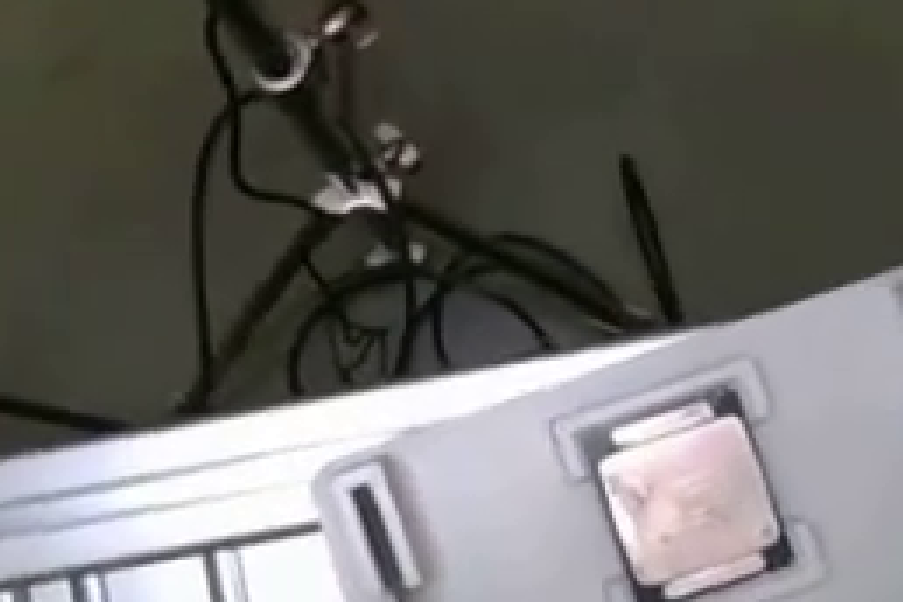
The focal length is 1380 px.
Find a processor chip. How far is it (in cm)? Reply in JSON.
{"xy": [680, 470], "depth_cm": 37.5}
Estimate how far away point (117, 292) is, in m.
1.25
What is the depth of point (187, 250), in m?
1.25
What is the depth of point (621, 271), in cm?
125.4
